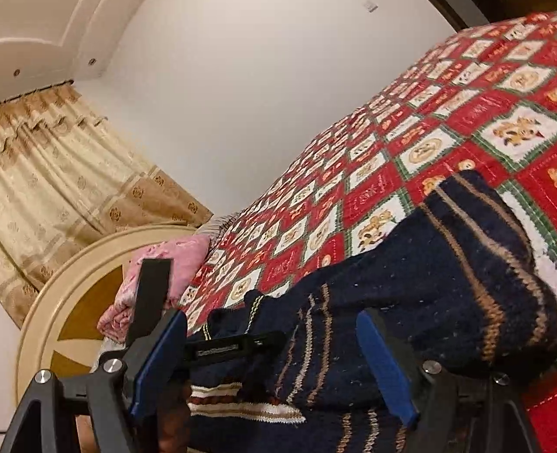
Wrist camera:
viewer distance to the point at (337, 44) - 1.34 m
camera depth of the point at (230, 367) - 0.24 m
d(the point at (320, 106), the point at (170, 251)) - 1.19 m
